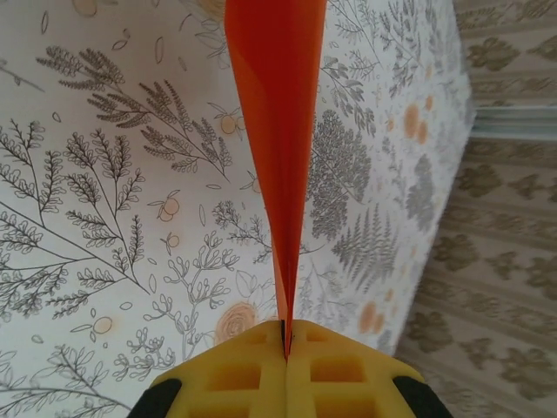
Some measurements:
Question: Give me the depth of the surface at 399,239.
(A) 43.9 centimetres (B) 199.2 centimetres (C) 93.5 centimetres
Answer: (A)

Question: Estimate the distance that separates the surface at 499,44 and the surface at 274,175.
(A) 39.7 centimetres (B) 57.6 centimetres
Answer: (B)

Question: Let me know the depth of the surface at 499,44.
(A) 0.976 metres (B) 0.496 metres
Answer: (B)

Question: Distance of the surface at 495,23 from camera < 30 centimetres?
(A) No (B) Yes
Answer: (A)

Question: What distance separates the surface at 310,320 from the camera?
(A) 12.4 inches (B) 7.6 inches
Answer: (A)

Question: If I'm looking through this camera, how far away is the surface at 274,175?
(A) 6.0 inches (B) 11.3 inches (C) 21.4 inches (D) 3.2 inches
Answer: (D)

